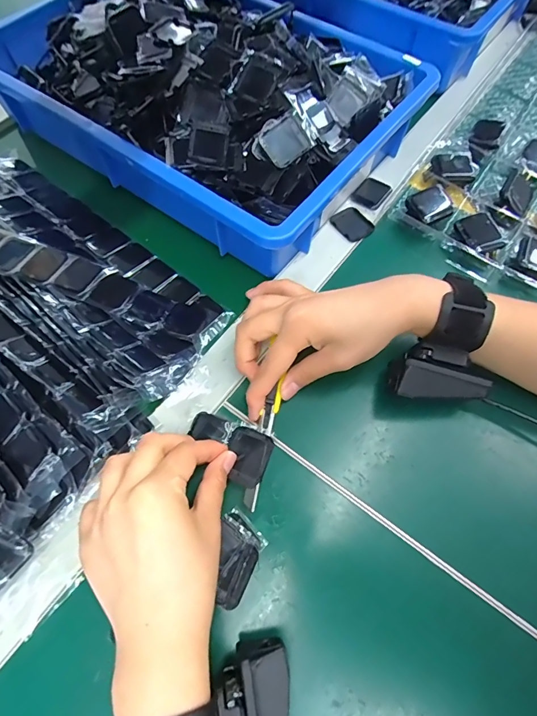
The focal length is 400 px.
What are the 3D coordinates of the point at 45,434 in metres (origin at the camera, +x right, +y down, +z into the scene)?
(-0.154, 0.053, 0.274)

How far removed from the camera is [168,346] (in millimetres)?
332

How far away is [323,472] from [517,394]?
6.41 inches

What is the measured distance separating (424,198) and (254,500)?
320 millimetres

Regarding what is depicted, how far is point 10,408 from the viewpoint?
0.28m

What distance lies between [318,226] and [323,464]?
0.23 meters

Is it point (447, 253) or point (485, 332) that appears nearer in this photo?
point (485, 332)

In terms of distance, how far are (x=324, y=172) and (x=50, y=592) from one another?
386mm

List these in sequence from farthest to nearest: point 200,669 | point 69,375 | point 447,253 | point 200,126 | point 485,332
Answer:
point 447,253 → point 200,126 → point 69,375 → point 485,332 → point 200,669

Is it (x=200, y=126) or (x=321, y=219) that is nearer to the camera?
(x=200, y=126)

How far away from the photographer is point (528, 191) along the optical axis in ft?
1.34

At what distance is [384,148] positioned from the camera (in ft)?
1.48

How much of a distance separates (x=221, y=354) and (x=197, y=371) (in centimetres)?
2.5

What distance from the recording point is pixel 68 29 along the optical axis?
44.1 centimetres

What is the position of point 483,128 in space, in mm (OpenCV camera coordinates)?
(246, -262, 453)

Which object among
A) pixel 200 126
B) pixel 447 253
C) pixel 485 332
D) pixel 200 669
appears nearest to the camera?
pixel 200 669

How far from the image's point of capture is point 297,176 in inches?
13.20

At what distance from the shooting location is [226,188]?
1.106 feet

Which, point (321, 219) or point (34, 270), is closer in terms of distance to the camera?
point (34, 270)

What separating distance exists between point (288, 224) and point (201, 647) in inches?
11.14

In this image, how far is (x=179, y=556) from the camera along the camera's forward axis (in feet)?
0.70

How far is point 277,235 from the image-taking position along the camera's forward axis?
31.3 cm

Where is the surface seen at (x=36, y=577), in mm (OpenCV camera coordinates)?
(-155, 147, 266)
